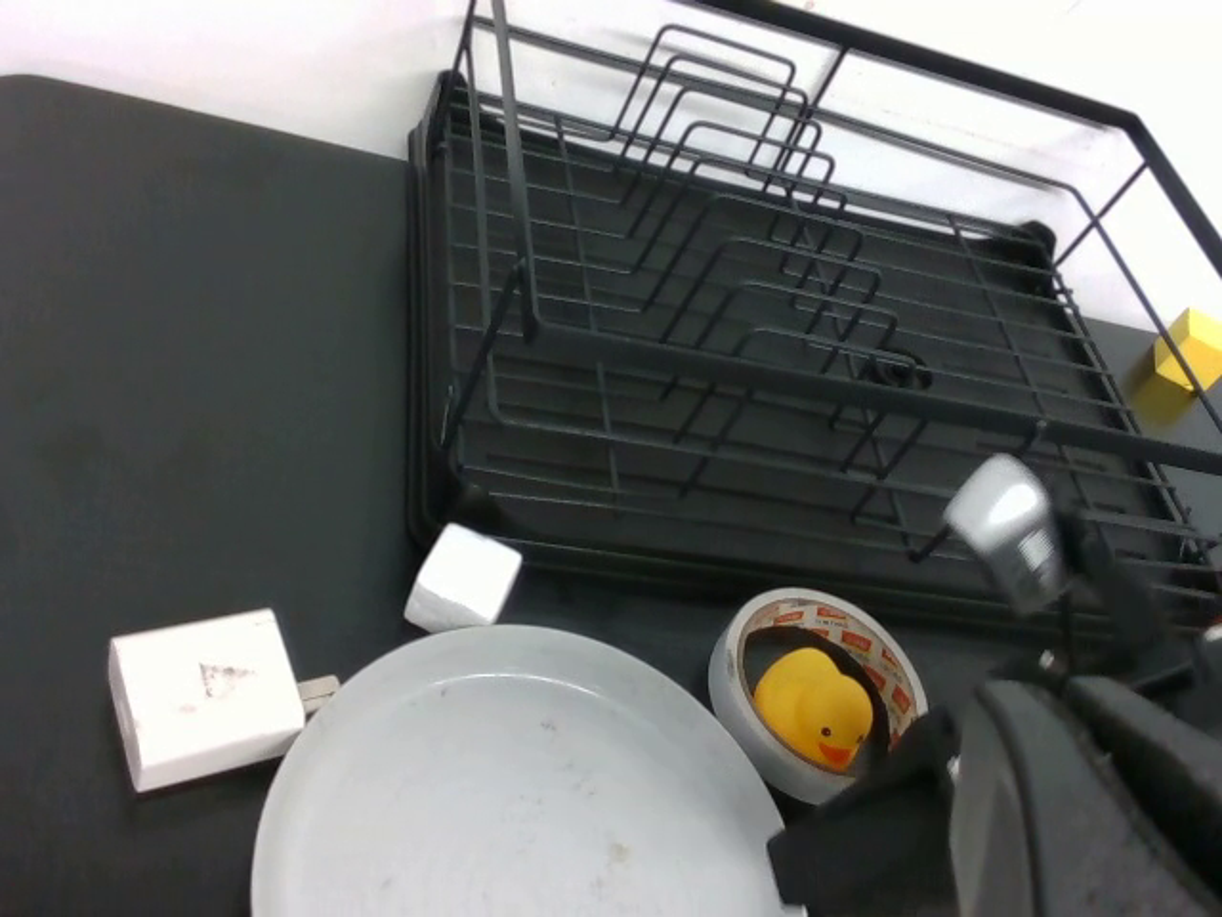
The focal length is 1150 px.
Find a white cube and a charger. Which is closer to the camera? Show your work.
White cube: at (463, 579), depth ≈ 44.3 cm
Charger: at (201, 698), depth ≈ 38.4 cm
Comparison: 38.4 < 44.3
Closer: charger
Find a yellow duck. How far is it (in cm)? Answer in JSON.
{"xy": [820, 705], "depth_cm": 47.0}
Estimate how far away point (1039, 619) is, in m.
0.575
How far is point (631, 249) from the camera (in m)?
0.668
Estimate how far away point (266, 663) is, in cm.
40.0
